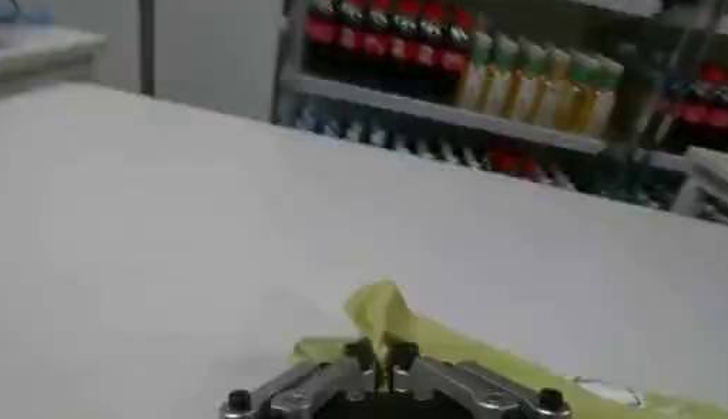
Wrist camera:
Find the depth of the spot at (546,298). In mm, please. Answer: About 385 mm
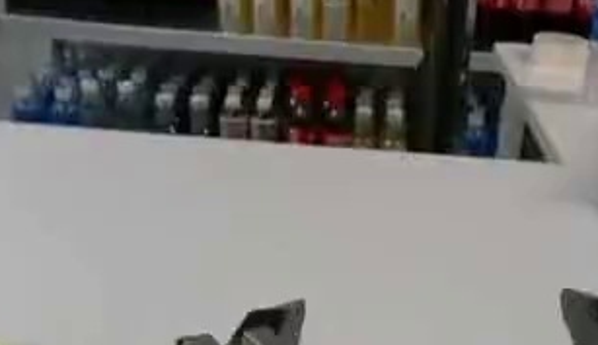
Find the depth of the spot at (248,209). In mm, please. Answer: About 570 mm
